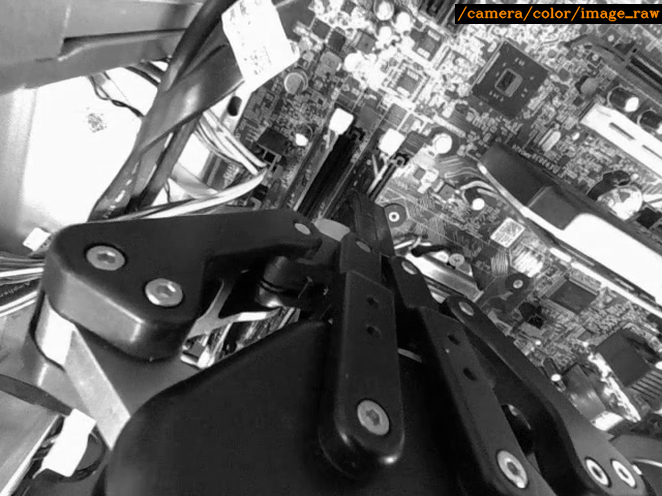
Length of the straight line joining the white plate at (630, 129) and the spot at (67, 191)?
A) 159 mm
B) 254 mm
B
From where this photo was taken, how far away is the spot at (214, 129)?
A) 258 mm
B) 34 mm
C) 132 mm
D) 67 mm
C
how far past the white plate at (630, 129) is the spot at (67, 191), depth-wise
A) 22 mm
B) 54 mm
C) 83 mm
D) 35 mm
B
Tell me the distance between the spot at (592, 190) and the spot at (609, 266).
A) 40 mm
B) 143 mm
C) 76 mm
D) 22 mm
C
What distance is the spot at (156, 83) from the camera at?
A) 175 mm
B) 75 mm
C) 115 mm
C
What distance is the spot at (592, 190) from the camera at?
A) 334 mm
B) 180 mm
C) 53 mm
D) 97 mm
B
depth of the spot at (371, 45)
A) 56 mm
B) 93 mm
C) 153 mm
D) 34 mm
C
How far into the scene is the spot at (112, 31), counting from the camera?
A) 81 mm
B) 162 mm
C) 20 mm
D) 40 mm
A
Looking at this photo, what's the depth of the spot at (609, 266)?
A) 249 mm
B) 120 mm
B
